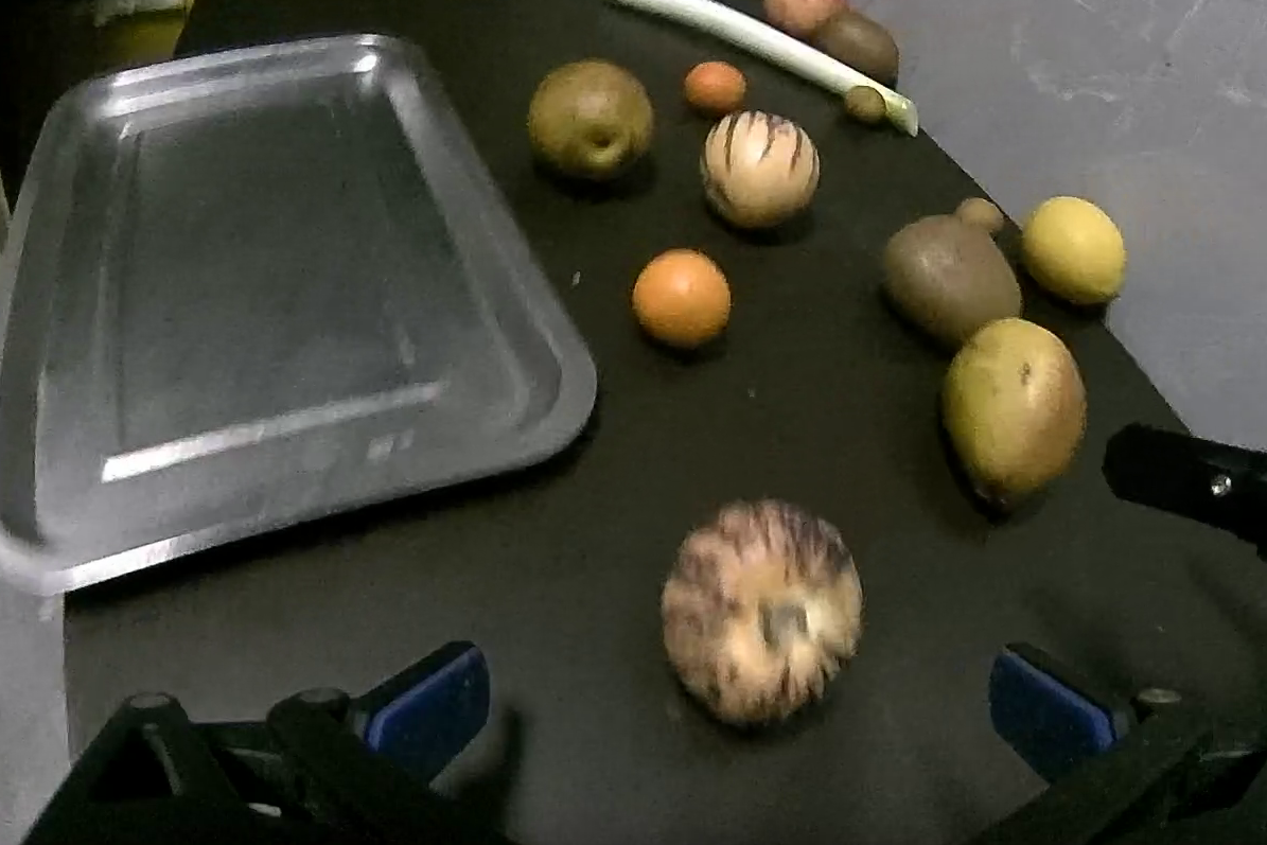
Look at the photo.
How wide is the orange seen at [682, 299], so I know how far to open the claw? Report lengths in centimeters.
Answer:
3.6 cm.
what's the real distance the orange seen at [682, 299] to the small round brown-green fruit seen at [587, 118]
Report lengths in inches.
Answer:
4.1 in.
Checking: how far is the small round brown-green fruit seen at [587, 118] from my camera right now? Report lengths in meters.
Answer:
0.306 m.
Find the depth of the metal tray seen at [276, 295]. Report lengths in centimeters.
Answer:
25.0 cm.
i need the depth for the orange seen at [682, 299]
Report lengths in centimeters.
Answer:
26.9 cm.
